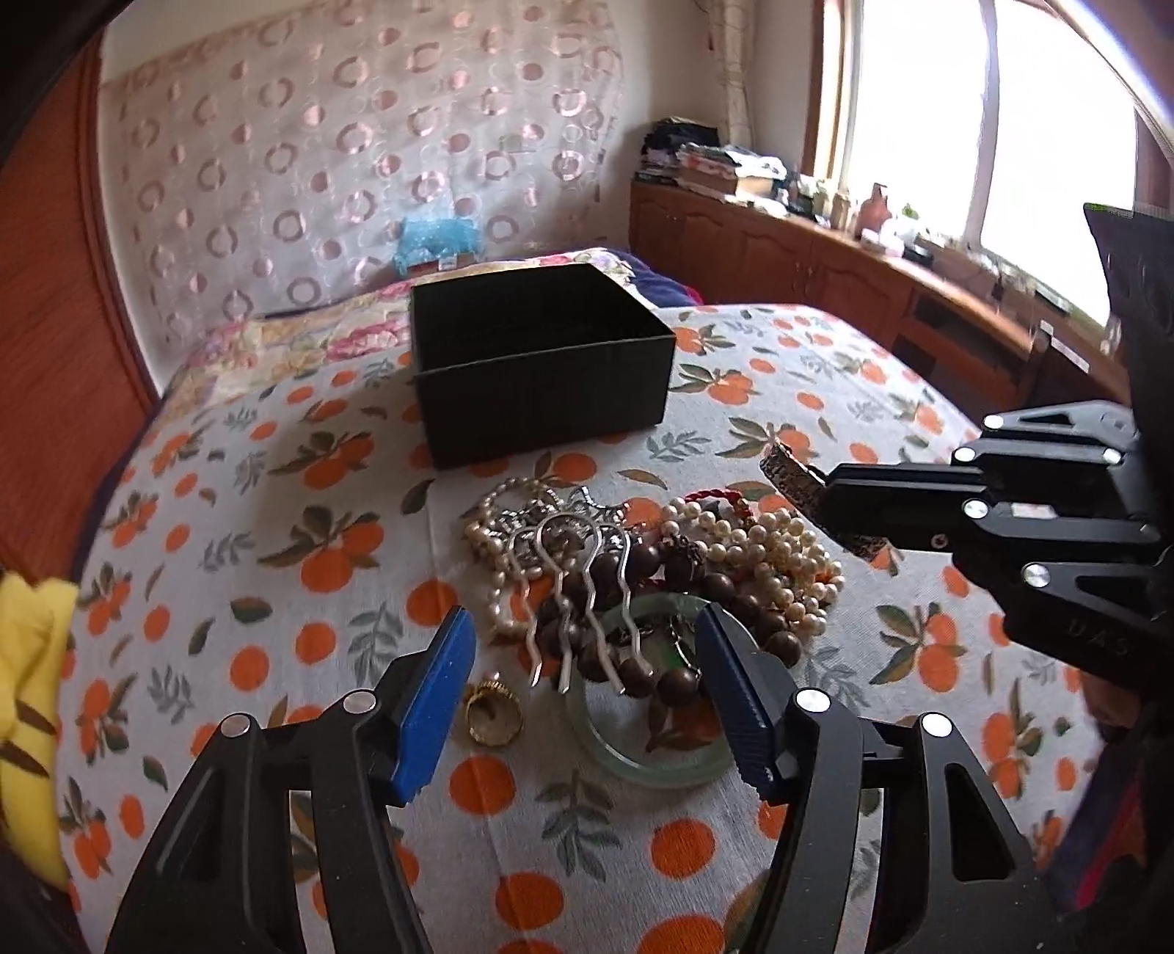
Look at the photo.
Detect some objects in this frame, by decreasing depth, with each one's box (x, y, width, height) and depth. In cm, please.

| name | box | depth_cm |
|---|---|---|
| wooden cabinet | [630, 191, 56, 91] | 187.4 |
| wooden cabinet | [679, 202, 63, 102] | 162.7 |
| wooden cabinet | [731, 221, 81, 82] | 135.8 |
| wooden cabinet | [803, 238, 108, 109] | 109.5 |
| pink bottle | [854, 183, 38, 55] | 106.9 |
| black box | [410, 264, 265, 205] | 18.9 |
| white pearl necklace | [464, 477, 100, 159] | 18.3 |
| white pearl necklace | [660, 497, 186, 142] | 16.4 |
| gold ring | [464, 673, 60, 75] | 13.8 |
| jade green bangle | [564, 592, 168, 197] | 12.8 |

